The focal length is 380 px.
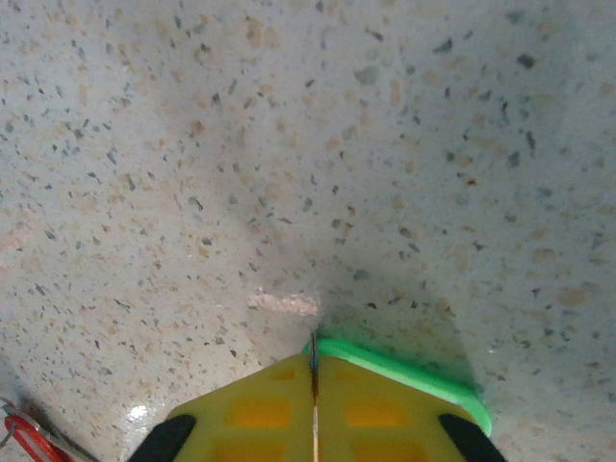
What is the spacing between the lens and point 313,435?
0.061 metres

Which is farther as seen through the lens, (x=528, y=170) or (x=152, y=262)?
(x=152, y=262)

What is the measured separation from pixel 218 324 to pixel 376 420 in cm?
6.0

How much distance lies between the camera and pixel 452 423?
60mm

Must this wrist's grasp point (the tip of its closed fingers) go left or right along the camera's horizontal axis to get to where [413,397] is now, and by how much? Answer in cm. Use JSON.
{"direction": "right", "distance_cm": 1.8}

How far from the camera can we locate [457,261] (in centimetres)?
7.9

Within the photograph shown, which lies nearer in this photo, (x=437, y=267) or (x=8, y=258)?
(x=437, y=267)

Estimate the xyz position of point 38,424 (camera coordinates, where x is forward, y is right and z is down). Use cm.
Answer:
(16.6, -12.1, 8.5)

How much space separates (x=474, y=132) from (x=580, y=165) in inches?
0.74

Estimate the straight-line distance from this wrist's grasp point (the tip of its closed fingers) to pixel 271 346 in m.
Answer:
0.018

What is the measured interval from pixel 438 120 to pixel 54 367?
0.170m

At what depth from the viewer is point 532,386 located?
8.2cm

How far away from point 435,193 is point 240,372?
3.06 inches

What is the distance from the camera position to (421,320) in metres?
0.087

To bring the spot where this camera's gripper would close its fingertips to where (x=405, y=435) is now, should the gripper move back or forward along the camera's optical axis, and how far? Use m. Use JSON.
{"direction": "back", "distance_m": 0.035}

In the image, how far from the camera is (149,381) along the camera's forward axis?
0.132 m

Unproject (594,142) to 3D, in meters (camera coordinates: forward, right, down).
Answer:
(0.064, 0.049, -0.016)

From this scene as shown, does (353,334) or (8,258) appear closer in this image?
(353,334)

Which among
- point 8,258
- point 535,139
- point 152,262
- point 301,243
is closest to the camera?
point 535,139

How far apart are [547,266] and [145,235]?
0.101 metres

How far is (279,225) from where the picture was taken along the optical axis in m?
0.092

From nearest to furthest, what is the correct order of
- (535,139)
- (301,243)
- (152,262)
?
1. (535,139)
2. (301,243)
3. (152,262)

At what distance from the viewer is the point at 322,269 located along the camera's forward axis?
0.300 feet

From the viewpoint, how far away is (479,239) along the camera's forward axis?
7.6 cm

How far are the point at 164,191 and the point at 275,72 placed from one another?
4.5 cm

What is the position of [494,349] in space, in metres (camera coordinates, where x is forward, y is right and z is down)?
(0.083, 0.041, 0.025)

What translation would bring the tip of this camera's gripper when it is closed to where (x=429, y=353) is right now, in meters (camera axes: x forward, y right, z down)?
(-0.004, 0.027, -0.007)
